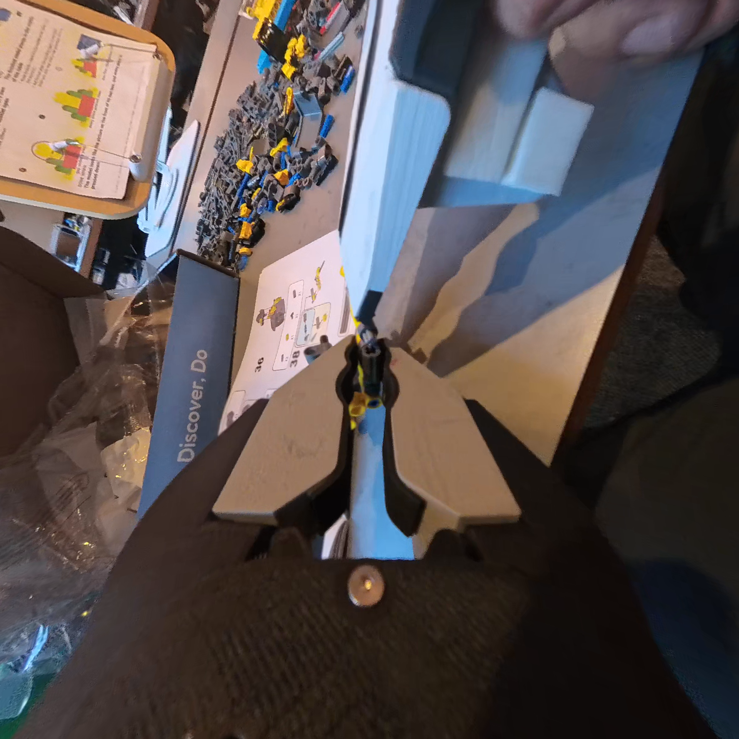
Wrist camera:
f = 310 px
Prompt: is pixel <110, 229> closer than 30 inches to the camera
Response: No

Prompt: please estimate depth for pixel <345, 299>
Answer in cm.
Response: About 19.7 centimetres

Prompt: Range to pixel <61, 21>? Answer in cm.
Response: About 43.4 centimetres

